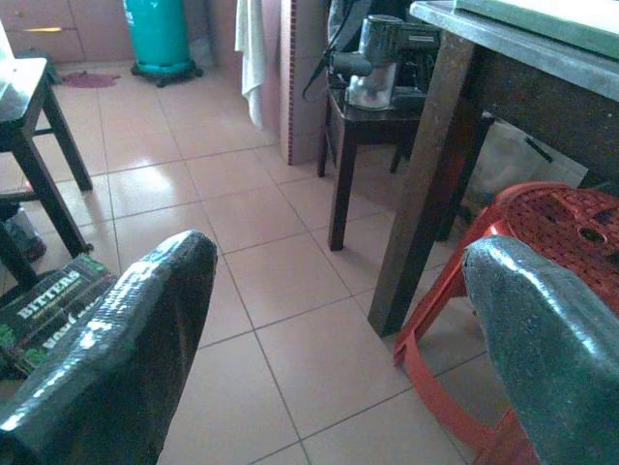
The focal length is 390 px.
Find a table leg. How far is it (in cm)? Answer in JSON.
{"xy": [448, 126], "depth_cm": 56.6}
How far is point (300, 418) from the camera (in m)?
0.802
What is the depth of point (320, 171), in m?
1.403
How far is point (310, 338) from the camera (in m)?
0.932
